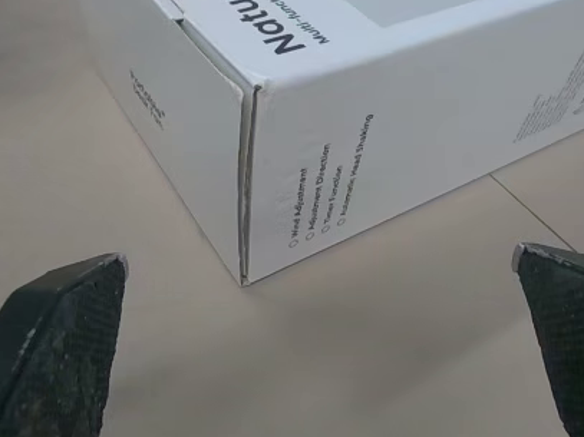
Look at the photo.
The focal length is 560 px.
Input: Give the depth of pixel (484, 231) relative to the camera. Measure in inches. Reply in plain English.
Output: Relative to the camera, pixel (484, 231) sits at a depth of 8.9 inches.
Input: Measure pixel (393, 270) to pixel (30, 298), straight line. Measure in inches. Reply in plain English.
Output: The distance separating pixel (393, 270) and pixel (30, 298) is roughly 6.2 inches.
Input: How far does pixel (129, 98) lie from the point of view of this shot in inches? Reply in plain English.
Output: From where the picture was taken, pixel (129, 98) is about 9.1 inches away.
Input: Which sits in front relative to the camera, pixel (30, 298) or pixel (284, 305)? Reply in plain English.
Output: Between pixel (30, 298) and pixel (284, 305), the lens is nearest to pixel (30, 298).
Input: From pixel (484, 231), how far is pixel (495, 33) in inches? Reply in plain English.
Output: The segment joining pixel (484, 231) and pixel (495, 33) has a length of 3.2 inches.
Input: How distant is pixel (284, 305) from pixel (547, 123) in inches? Reply in plain English.
Output: In the real scene, pixel (547, 123) and pixel (284, 305) are separated by 5.6 inches, point to point.
